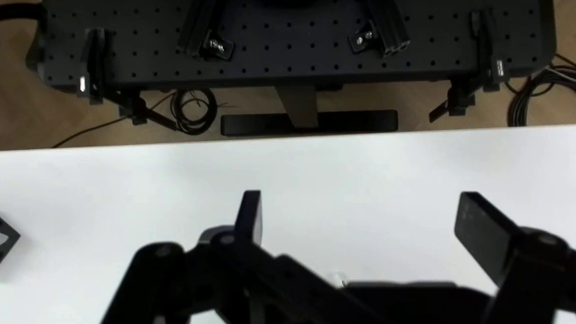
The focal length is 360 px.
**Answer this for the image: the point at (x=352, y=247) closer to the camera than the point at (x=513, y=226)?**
no

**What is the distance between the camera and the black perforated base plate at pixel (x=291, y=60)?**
around 0.475m

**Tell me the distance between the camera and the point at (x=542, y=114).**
around 1.226m

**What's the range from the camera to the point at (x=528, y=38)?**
around 0.449m

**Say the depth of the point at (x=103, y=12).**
around 0.506m

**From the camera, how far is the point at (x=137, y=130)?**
around 1.375m

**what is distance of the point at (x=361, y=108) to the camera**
around 1.301m

